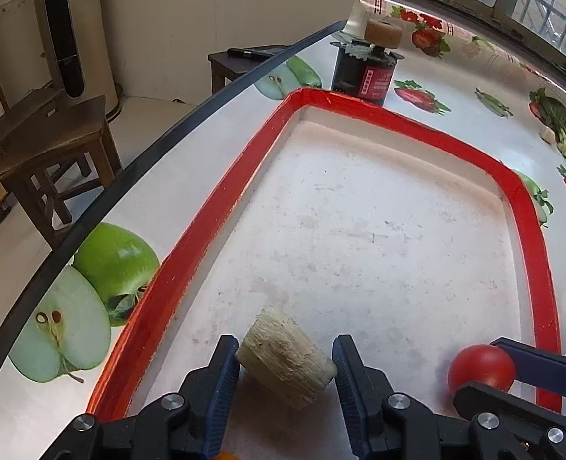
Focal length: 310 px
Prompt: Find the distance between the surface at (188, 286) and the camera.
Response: It's about 13.8 centimeters away.

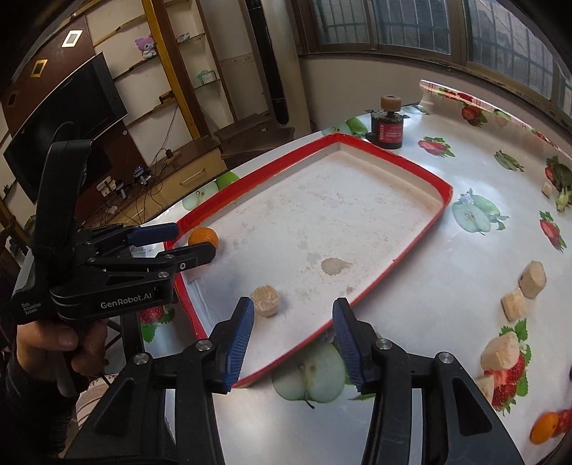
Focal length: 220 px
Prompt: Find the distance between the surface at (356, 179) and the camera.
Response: It's about 27.7 centimeters away.

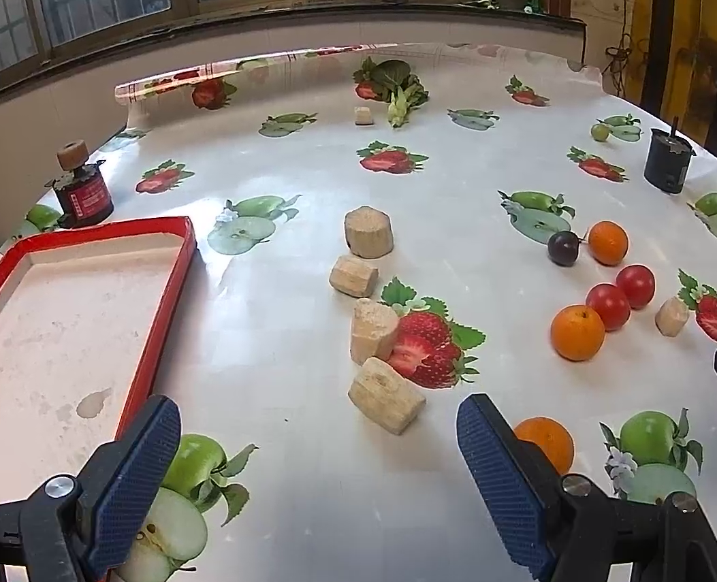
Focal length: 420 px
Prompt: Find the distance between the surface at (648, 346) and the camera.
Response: It's about 24.5 centimeters away.

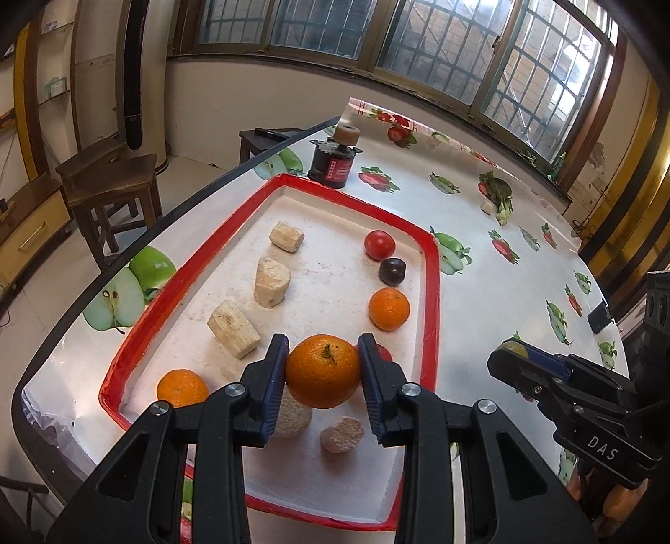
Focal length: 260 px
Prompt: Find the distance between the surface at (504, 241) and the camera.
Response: It's about 41.5 centimeters away.

